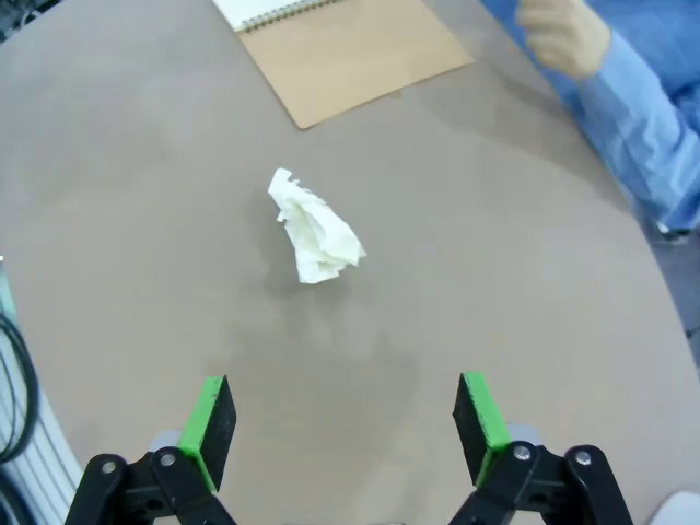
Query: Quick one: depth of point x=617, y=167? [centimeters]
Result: 34.4 cm
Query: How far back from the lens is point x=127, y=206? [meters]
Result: 0.299 m
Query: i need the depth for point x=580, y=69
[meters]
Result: 0.283 m
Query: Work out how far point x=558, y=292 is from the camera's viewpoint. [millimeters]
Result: 330 mm
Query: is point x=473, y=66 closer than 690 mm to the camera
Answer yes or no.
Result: Yes
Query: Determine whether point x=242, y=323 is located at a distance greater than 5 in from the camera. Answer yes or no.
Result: Yes
